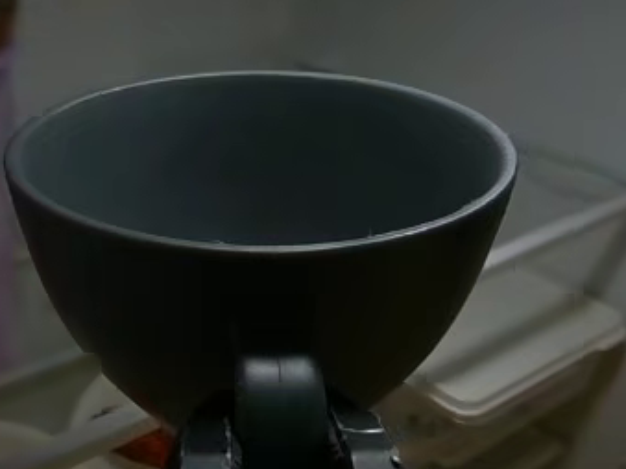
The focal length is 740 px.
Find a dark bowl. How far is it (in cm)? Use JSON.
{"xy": [213, 220], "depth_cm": 18.9}
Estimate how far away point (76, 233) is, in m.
0.118
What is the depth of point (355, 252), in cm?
10.9
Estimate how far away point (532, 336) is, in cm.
42.6
